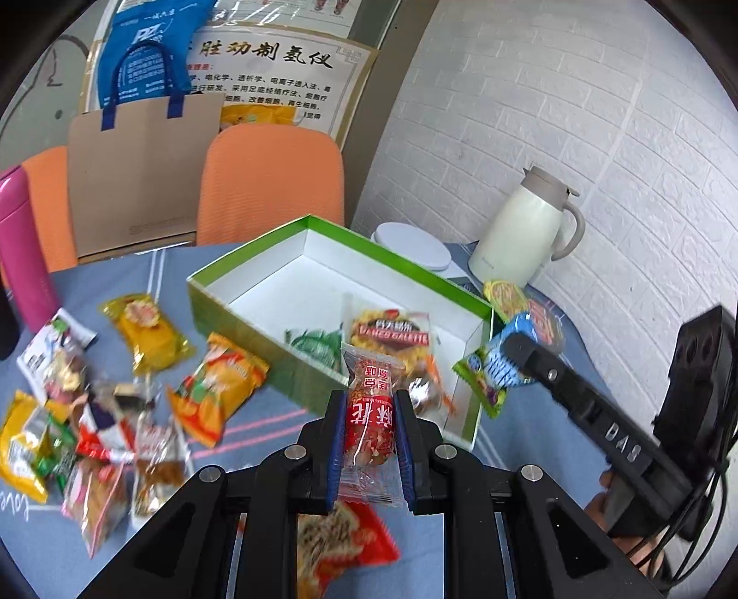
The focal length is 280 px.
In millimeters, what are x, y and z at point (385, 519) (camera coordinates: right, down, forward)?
(13, 153, 185)

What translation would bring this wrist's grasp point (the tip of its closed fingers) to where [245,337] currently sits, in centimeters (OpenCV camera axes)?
(-9.8, -2.4, 7.9)

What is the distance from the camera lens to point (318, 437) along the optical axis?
0.086 metres

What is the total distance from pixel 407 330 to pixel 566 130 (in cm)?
55.5

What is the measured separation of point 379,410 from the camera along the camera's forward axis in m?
0.108

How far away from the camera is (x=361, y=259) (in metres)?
0.362

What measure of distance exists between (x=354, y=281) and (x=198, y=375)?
242mm

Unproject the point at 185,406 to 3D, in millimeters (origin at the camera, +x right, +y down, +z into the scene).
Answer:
(-146, 64, 183)

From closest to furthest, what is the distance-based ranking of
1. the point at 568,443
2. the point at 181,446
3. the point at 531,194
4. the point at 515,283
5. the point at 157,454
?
the point at 157,454 → the point at 181,446 → the point at 568,443 → the point at 531,194 → the point at 515,283

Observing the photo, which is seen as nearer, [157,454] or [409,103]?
[157,454]

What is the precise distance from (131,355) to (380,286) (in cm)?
30.9

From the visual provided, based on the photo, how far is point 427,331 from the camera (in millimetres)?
302

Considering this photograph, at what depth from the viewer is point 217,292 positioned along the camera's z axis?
0.848ft

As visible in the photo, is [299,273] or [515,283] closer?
[299,273]

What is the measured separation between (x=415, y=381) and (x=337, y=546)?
14.8 cm

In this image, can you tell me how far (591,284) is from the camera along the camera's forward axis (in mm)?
424

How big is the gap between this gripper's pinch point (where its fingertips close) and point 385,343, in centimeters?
15.2

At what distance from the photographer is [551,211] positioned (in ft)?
1.268

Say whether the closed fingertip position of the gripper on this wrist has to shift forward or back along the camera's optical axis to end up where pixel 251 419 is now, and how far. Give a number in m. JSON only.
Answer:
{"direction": "forward", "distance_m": 0.082}

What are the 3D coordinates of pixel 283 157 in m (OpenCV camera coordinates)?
(-0.194, -0.379, 0.540)

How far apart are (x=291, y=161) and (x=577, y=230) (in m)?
0.603

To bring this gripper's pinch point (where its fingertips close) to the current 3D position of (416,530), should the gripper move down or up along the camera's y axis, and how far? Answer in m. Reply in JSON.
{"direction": "down", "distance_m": 0.131}

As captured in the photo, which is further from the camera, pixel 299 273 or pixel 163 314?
pixel 299 273

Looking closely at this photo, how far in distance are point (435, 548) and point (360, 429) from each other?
169 mm

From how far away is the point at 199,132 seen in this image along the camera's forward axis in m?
0.456

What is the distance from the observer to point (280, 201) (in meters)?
0.584

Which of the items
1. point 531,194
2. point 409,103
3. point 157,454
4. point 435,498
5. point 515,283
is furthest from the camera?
point 409,103
